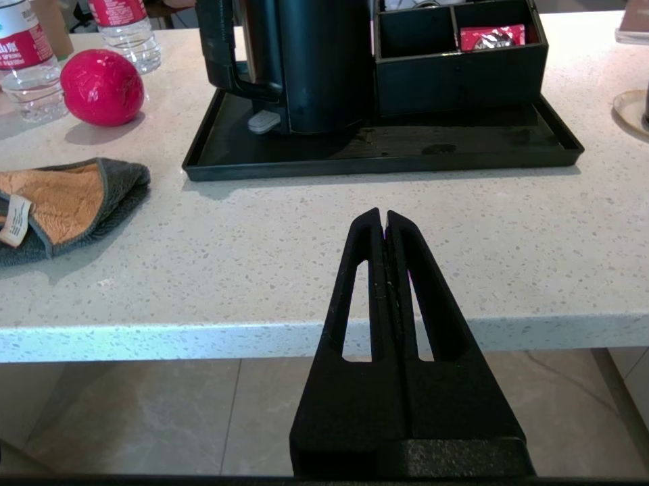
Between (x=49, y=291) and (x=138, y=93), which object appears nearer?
(x=49, y=291)

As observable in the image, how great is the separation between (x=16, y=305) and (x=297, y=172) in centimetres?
24.1

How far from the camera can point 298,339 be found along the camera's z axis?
304 mm

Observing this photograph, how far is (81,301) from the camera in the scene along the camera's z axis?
32.5cm

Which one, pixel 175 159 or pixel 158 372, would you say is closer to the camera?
pixel 175 159

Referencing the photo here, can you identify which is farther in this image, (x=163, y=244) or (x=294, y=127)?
(x=294, y=127)

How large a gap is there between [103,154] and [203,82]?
17.9cm

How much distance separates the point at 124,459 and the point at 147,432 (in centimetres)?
7.4

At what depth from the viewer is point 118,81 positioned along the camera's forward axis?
1.506 ft

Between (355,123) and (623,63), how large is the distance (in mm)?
365

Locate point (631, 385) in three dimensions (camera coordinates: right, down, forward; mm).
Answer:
(747, 349, 1027)

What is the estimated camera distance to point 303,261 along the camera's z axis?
33.8 centimetres

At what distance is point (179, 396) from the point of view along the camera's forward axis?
3.752 feet

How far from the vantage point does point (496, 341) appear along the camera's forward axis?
29.6cm

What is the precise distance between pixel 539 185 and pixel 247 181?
26.4 centimetres

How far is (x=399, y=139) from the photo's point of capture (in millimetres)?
443

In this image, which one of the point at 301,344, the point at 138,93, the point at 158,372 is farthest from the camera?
the point at 158,372

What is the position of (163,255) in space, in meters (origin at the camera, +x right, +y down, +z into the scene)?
(-0.126, 0.010, 0.355)

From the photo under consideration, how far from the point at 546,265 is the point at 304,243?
18.2 centimetres

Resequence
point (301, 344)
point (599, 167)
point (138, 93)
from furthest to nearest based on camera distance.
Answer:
point (138, 93), point (599, 167), point (301, 344)

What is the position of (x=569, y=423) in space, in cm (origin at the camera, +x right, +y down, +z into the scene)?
(58.2, 42.9, 100.7)

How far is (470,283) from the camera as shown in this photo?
1.012 feet

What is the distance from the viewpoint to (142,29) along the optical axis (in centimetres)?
59.2
